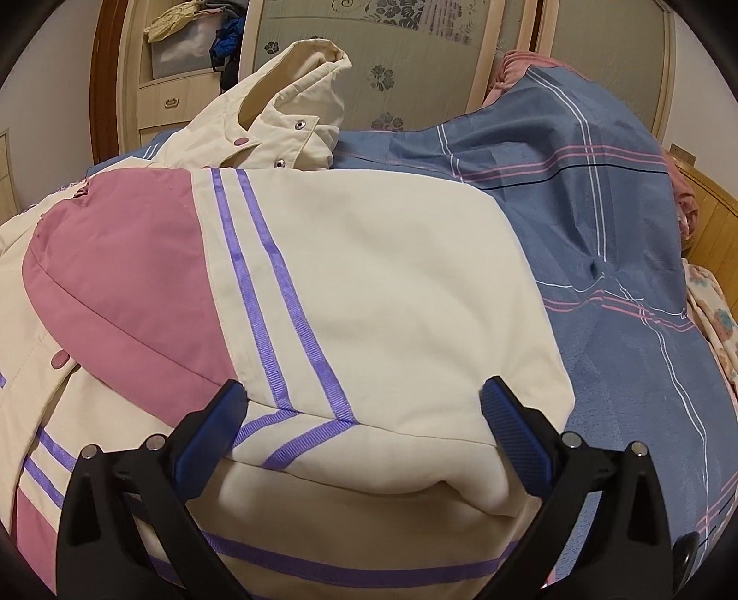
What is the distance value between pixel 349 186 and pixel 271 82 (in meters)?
0.25

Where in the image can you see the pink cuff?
[120, 277]

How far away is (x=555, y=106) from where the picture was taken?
34.7 centimetres

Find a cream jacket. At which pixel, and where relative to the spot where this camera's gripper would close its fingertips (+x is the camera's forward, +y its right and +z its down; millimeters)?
(392,277), offset (10, 12, -48)

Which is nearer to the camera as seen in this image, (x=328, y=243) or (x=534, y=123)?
(x=328, y=243)

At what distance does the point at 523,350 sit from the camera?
4.69 inches

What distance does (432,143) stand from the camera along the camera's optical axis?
23.75 inches

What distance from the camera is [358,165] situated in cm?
42.6

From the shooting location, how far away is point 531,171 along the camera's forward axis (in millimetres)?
410

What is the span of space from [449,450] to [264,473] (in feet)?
0.22

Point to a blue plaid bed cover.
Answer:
(623, 286)

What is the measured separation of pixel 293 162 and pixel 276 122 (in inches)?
2.35

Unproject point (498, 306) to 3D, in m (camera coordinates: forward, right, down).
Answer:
(0.132, 0.067, 0.002)

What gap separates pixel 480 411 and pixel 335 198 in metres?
0.15

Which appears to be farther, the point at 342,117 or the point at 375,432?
the point at 342,117

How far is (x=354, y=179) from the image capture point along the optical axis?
184 millimetres

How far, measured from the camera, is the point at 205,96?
719 mm

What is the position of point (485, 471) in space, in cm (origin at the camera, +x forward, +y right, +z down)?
(8.4, 4.4, 6.3)

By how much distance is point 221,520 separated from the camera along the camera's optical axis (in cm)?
6.8

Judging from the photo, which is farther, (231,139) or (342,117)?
(342,117)
